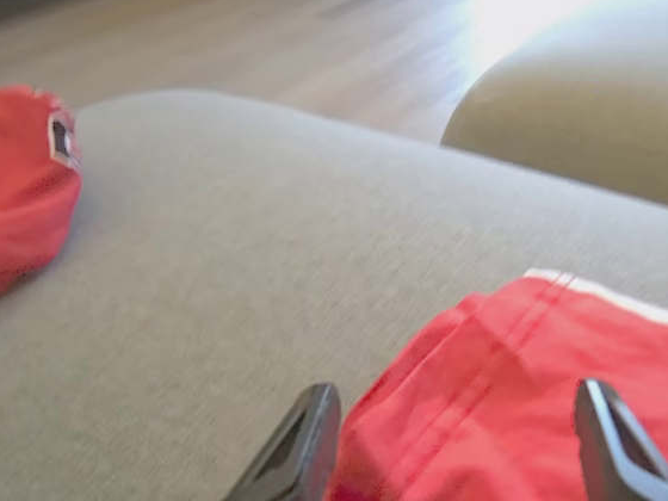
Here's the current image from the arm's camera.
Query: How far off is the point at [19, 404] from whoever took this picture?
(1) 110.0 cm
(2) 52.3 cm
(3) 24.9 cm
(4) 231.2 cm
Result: (3) 24.9 cm
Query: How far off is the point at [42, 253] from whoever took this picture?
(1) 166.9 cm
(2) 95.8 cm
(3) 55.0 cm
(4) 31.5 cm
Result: (4) 31.5 cm
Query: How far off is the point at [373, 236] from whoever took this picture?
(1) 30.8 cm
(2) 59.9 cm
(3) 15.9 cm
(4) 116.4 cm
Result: (1) 30.8 cm
